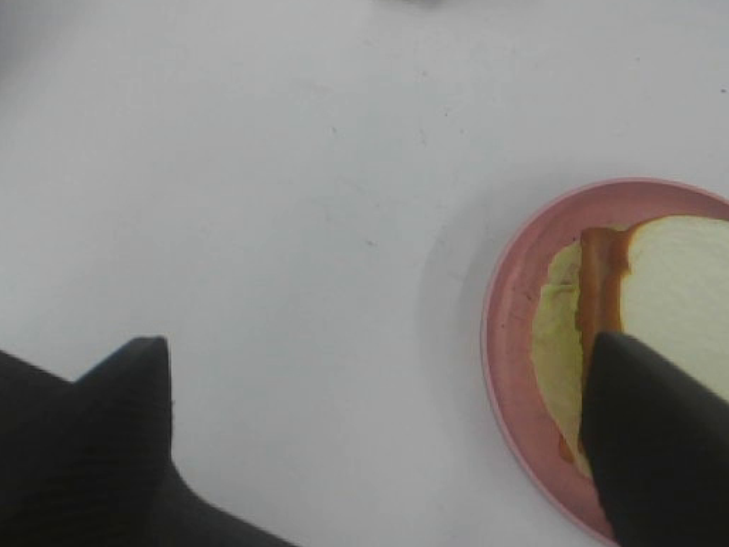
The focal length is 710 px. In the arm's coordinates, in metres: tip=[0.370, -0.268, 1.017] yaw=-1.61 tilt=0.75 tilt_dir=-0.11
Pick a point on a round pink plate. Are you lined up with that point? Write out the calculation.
Round pink plate: pixel (521, 313)
Where the gripper would land if lowered straight down: (328, 455)
Offset right in the picture ≈ 0.108 m
Offset up in the picture ≈ 0.075 m
Picture right, in the arm's axes = (cos(yaw), sin(yaw)) = (cos(-1.61), sin(-1.61)) = (-0.039, -0.999)
Picture up, in the arm's axes = (-sin(yaw), cos(yaw)) = (0.999, -0.039)
Move = offset right × picture right + offset up × picture up = 0.108 × (-0.039, -0.999) + 0.075 × (0.999, -0.039) = (0.071, -0.111) m
New position = tip + move = (0.370, -0.268) + (0.071, -0.111) = (0.441, -0.379) m
Distance to move = √(0.071² + (-0.111)²) = 0.132 m
Lined up (within 0.02 m)? 0.132 ≥ 0.02, so no
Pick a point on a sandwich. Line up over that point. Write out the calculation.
Sandwich: pixel (698, 330)
Where the gripper would land if lowered straight down: (328, 455)
Offset right in the picture ≈ 0.186 m
Offset up in the picture ≈ 0.058 m
Picture right, in the arm's axes = (cos(yaw), sin(yaw)) = (cos(-1.61), sin(-1.61)) = (-0.039, -0.999)
Picture up, in the arm's axes = (-sin(yaw), cos(yaw)) = (0.999, -0.039)
Move = offset right × picture right + offset up × picture up = 0.186 × (-0.039, -0.999) + 0.058 × (0.999, -0.039) = (0.051, -0.188) m
New position = tip + move = (0.370, -0.268) + (0.051, -0.188) = (0.421, -0.456) m
Distance to move = √(0.051² + (-0.188)²) = 0.195 m
Lined up before the move (within 0.02 m)? 0.195 ≥ 0.02, so no
